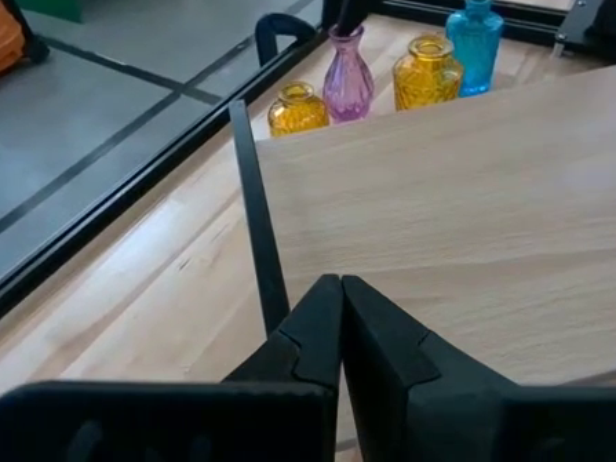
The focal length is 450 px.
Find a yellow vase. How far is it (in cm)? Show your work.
Position in the image: (427, 71)
Endpoints: (393, 74), (460, 67)
Size in pixels = √((460 − 393)² + (74 − 67)²) = 67 px
Actual size ≈ 6.9 cm
Depth = focal length × actual size / size in pixels = 450 × 6.9 / 67 = 46.3 cm
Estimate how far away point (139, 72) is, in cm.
240.6
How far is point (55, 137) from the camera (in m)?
2.08
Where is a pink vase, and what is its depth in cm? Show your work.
Position in the image: (347, 91)
Endpoints: (327, 75), (371, 73)
Size in pixels = √((371 − 327)² + (75 − 73)²) = 44 px
Actual size ≈ 5.3 cm
Depth = focal length × actual size / size in pixels = 450 × 5.3 / 44 = 54.2 cm
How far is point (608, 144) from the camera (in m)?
0.27
